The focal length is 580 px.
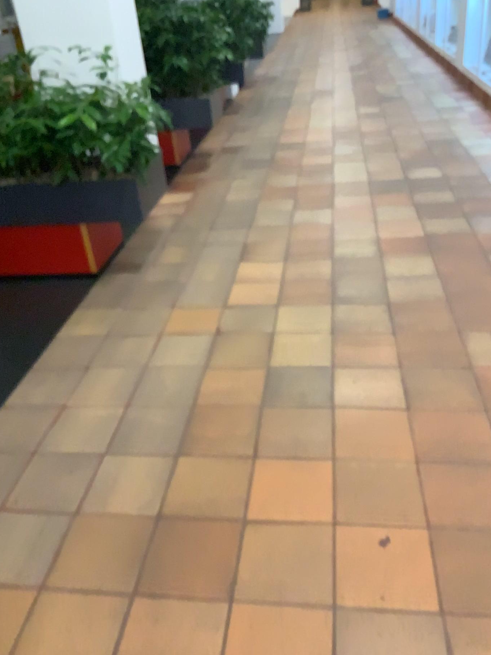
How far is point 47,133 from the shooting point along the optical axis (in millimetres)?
2655

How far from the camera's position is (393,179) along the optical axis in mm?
4107

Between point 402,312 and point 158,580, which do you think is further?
point 402,312

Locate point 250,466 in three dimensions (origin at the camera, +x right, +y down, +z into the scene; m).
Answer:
(0.02, 0.44, 1.85)

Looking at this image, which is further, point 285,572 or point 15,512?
point 15,512

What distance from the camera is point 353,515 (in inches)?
65.3

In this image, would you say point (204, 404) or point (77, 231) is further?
point (77, 231)

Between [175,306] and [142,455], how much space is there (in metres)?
1.00

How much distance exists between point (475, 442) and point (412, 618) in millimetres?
652

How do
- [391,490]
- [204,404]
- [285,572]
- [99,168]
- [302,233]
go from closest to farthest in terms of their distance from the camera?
[285,572] → [391,490] → [204,404] → [99,168] → [302,233]

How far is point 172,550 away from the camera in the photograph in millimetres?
1615

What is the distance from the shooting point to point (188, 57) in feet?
14.5

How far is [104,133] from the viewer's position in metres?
2.73

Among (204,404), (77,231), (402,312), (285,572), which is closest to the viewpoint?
(285,572)

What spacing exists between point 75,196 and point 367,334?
157cm

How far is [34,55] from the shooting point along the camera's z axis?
3.40 m

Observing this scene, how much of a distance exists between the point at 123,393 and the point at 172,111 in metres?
3.00

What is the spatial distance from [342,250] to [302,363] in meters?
1.09

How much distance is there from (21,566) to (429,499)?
115cm

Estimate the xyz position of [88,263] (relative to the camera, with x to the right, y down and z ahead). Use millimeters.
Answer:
(-834, -340, 3100)

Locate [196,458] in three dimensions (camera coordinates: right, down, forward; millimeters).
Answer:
(-159, 425, 1914)

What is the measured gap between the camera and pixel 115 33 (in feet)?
11.3

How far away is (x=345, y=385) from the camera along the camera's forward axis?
2.16 metres
